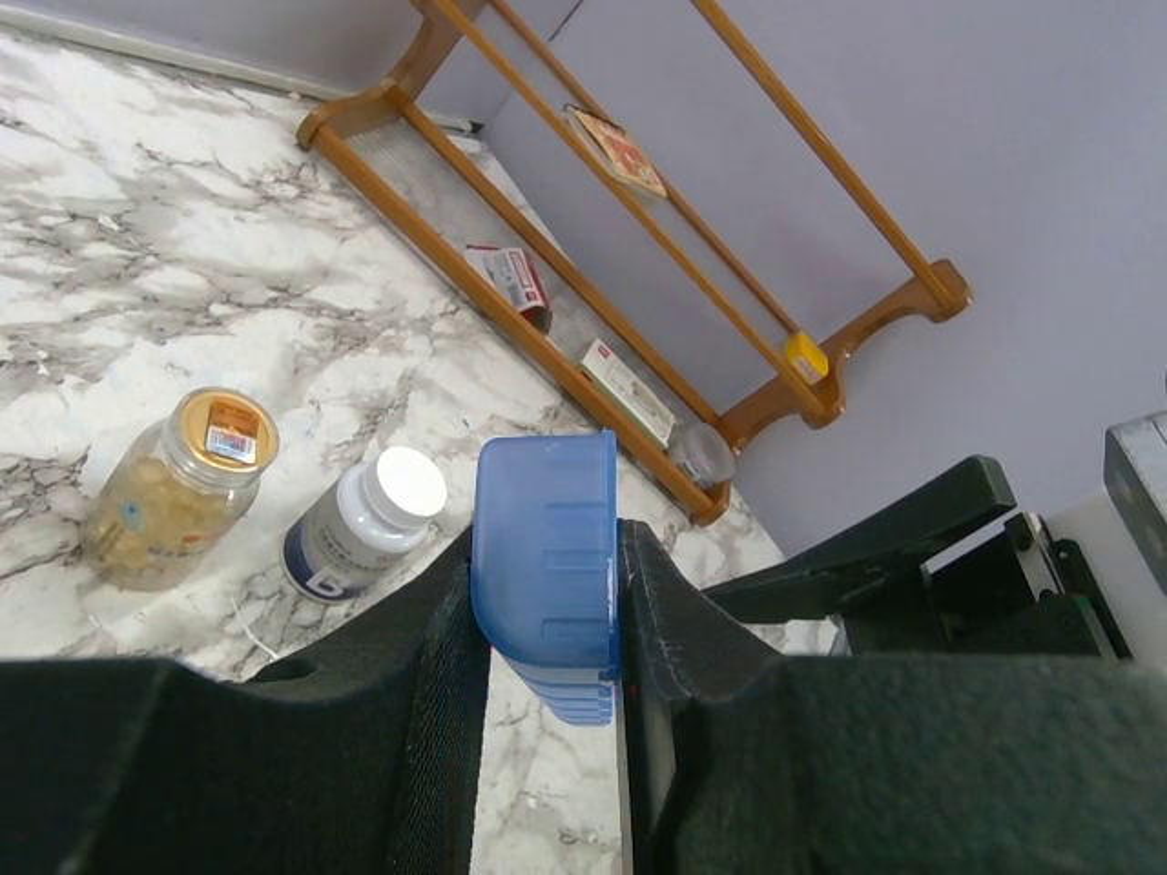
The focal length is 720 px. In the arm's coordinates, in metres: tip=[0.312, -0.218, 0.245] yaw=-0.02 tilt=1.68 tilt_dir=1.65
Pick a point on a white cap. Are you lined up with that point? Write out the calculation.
White cap: pixel (403, 483)
Going straight down, the gripper lands at: (146, 846)
Error right in the picture ≈ 0.024 m
Error up in the picture ≈ 0.139 m
Picture right, in the arm's axes = (cos(yaw), sin(yaw)) = (cos(-0.02), sin(-0.02)) = (1.000, -0.020)
Picture up, in the arm's axes = (-sin(yaw), cos(yaw)) = (0.020, 1.000)
Move = error right * picture right + error up * picture up = 0.024 * (1.000, -0.020) + 0.139 * (0.020, 1.000) = (0.027, 0.139) m
Target = tip + move = (0.312, -0.218) + (0.027, 0.139) = (0.339, -0.079) m
Length of the move = sqrt(0.027^2 + 0.139^2) = 0.142 m
Lined up (within 0.02 m)? 0.142 >= 0.02, so no
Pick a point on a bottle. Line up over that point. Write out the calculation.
Bottle: pixel (374, 514)
Going straight down, the gripper lands at: (146, 846)
Error right in the picture ≈ 0.020 m
Error up in the picture ≈ 0.127 m
Picture right, in the arm's axes = (cos(yaw), sin(yaw)) = (cos(-0.02), sin(-0.02)) = (1.000, -0.020)
Picture up, in the arm's axes = (-sin(yaw), cos(yaw)) = (0.020, 1.000)
Move = error right * picture right + error up * picture up = 0.020 * (1.000, -0.020) + 0.127 * (0.020, 1.000) = (0.023, 0.127) m
Target = tip + move = (0.312, -0.218) + (0.023, 0.127) = (0.335, -0.091) m
Length of the move = sqrt(0.023^2 + 0.127^2) = 0.129 m
Lined up before moving (within 0.02 m)? 0.129 >= 0.02, so no
